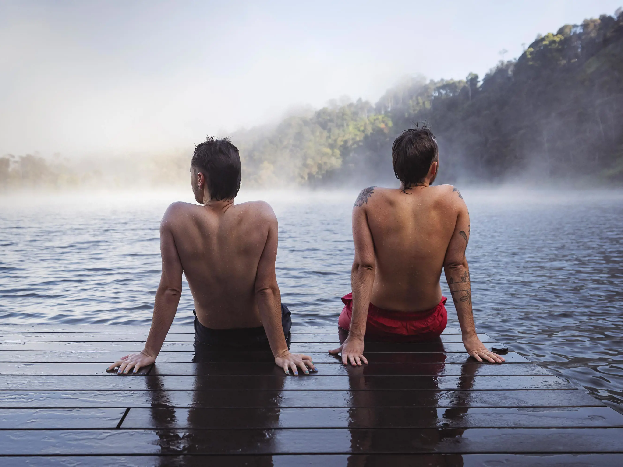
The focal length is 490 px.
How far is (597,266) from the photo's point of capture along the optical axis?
381 inches

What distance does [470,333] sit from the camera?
8.54 ft

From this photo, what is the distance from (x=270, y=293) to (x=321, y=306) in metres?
4.89

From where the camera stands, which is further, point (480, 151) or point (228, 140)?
point (480, 151)

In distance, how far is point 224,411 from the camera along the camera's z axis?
1.86 metres

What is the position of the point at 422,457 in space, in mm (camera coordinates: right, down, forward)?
(348, 703, 1545)

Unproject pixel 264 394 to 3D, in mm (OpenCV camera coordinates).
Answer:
(-192, 660, 2022)

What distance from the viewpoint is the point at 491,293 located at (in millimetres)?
7881

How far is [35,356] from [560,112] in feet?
210

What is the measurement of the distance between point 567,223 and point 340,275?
511 inches

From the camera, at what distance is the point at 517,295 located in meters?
7.63

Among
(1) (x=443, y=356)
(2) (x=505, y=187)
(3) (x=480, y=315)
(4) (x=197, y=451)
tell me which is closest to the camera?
(4) (x=197, y=451)

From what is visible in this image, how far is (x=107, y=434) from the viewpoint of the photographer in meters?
1.69

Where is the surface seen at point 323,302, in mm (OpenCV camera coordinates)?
(190, 1045, 7484)

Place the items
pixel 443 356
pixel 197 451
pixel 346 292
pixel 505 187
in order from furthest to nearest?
pixel 505 187 > pixel 346 292 > pixel 443 356 > pixel 197 451

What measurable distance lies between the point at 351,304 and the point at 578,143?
56613 mm

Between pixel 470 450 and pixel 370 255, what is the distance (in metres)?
1.19

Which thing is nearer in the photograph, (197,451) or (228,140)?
(197,451)

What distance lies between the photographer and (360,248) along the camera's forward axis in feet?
8.58

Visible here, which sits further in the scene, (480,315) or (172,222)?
(480,315)

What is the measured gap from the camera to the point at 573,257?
434 inches

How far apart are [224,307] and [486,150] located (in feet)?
209

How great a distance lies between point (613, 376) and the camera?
419 centimetres
